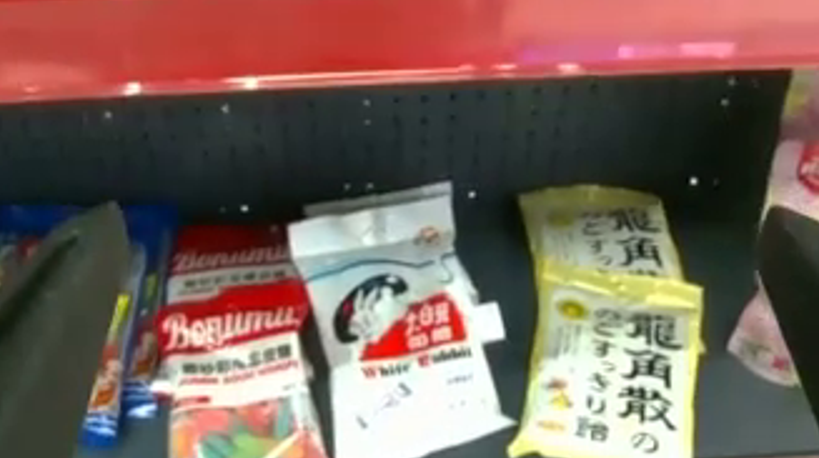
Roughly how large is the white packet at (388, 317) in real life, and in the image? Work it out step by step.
Real span ≈ 20.7 cm
Endpoints: (359, 211), (426, 455)
Apparent span = √((426 − 359)² + (455 − 211)²) = 253 px
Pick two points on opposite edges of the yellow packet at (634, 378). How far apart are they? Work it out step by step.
Real span ≈ 12.5 cm
Endpoints: (531, 361), (694, 388)
Apparent span = √((694 − 531)² + (388 − 361)²) = 165 px
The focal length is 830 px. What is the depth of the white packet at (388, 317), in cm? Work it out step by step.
Depth = focal length × real span ÷ apparent span = 830 × 20.7 ÷ 253 = 67.9 cm
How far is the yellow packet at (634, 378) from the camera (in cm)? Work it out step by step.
Depth = focal length × real span ÷ apparent span = 830 × 12.5 ÷ 165 = 62.9 cm
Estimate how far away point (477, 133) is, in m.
0.74
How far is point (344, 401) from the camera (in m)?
0.63
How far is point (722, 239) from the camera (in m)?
0.76
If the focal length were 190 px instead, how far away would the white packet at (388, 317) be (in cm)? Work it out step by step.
Depth = focal length × real span ÷ apparent span = 190 × 20.7 ÷ 253 = 15.5 cm
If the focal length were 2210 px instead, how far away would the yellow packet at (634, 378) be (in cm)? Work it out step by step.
Depth = focal length × real span ÷ apparent span = 2210 × 12.5 ÷ 165 = 167.4 cm
